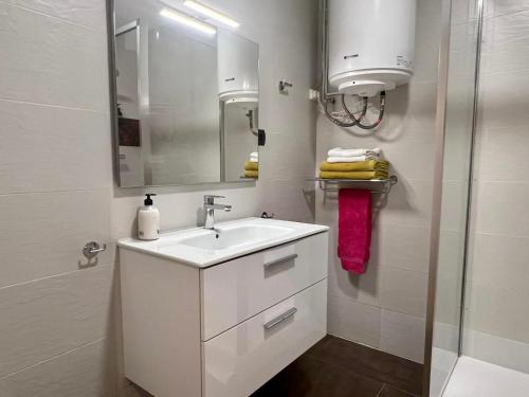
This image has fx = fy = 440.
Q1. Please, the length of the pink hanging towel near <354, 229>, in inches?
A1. Probably 17.8 in.

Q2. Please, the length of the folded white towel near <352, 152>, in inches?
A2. Probably 10.8 in.

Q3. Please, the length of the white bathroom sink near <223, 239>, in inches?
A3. Probably 33.4 in.

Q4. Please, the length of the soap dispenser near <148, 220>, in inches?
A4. Probably 7.0 in.

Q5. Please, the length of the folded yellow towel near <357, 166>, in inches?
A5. Probably 13.8 in.

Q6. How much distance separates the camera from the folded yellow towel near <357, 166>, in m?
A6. About 2.255 m from the camera.

